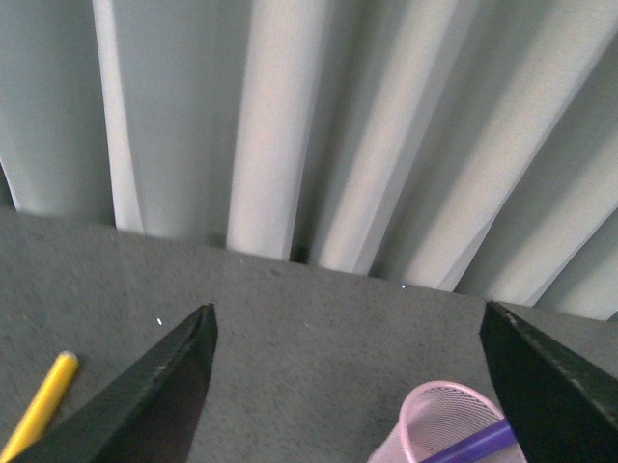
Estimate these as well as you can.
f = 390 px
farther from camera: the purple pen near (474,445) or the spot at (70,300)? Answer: The spot at (70,300) is deeper.
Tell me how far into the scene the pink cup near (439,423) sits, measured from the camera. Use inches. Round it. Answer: Around 12 in.
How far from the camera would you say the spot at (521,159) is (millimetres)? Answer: 390 mm.
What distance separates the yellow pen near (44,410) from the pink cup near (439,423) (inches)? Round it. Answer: About 12 in apart.
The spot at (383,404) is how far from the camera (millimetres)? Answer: 379 mm, roughly.
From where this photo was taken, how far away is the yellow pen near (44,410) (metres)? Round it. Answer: I'd say 0.30 m.
